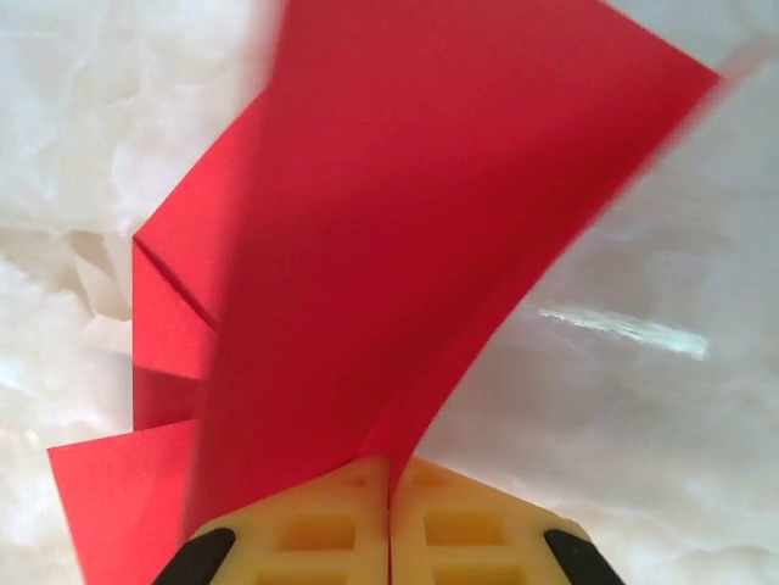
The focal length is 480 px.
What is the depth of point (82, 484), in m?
0.120
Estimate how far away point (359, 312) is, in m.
0.108
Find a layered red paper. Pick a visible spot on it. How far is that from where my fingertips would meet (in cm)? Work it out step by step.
Where the fingertips would meet: at (393, 478), depth: about 9.3 cm
Layered red paper: at (329, 271), depth: about 10.7 cm
Ahead = object depth - fingertip depth = 10.7 - 9.3 = 1.4 cm
Right of the fingertips: about -1.4 cm
Down from the fingertips: about -4.1 cm
Total distance = sqrt(ahead^2 + right^2 + down^2) = sqrt(1.4^2 + (-1.4)^2 + (-4.1)^2) = 4.6 cm
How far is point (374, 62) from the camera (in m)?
0.102
